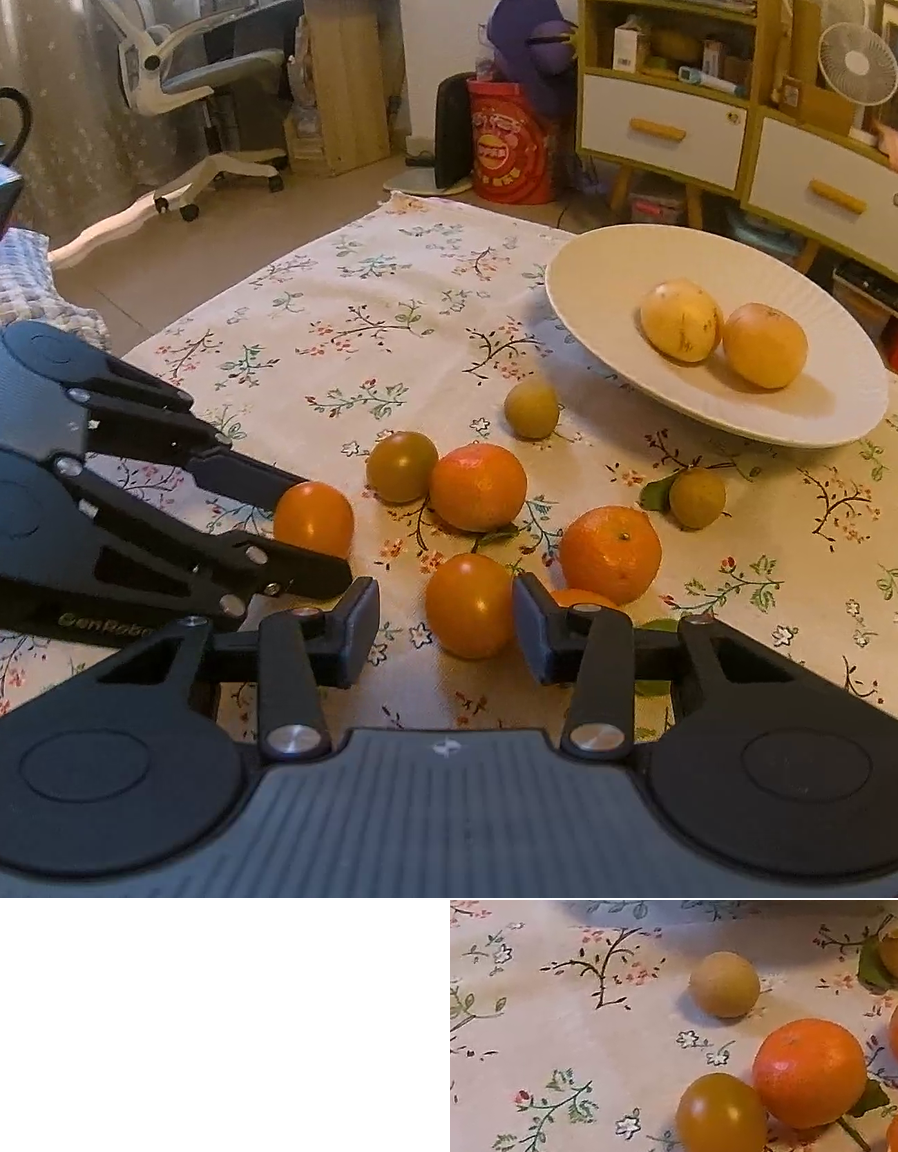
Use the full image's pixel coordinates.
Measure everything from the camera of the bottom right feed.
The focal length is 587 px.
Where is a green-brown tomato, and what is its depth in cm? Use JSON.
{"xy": [721, 1119], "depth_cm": 17.9}
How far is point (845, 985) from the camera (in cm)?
25.5
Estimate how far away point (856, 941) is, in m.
0.270
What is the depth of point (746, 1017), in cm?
23.8
